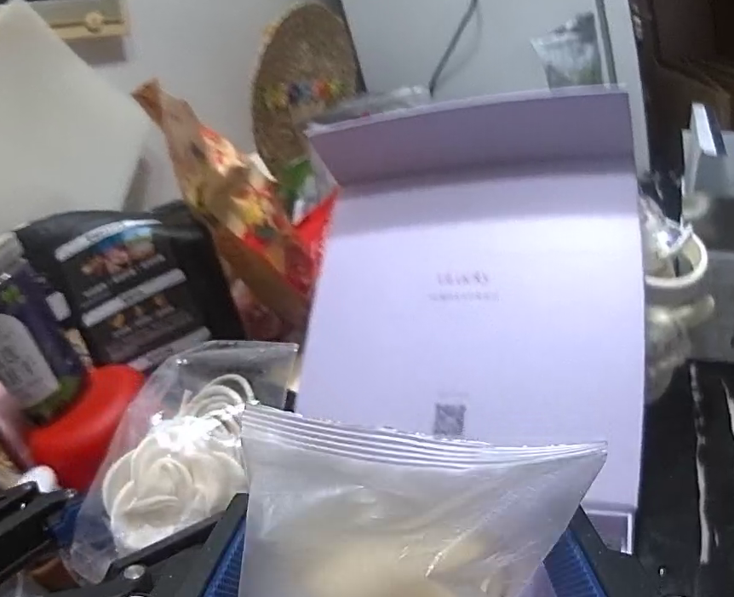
(1) How far are the surface at (220, 509) and the surface at (285, 230) from each other?
Solution: Just about 262 millimetres.
(2) What's the depth of the surface at (285, 230) in this frame?
Solution: Maybe 402 millimetres.
(3) What's the straight distance from the surface at (277, 118) over to the surface at (82, 542)?
Solution: Roughly 518 millimetres.
(4) Camera-to-surface at (277, 118) range?
Solution: Depth: 585 millimetres.
(5) What depth would a depth sensor at the camera report for the surface at (133, 33)?
Solution: The camera is 569 millimetres from the surface at (133, 33).
(6) What is the direct line distance between the surface at (35, 325) and the surface at (133, 33)?
Solution: approx 470 millimetres
(7) Which has the lower depth value, the surface at (82, 542) or the surface at (228, 27)?
Solution: the surface at (82, 542)
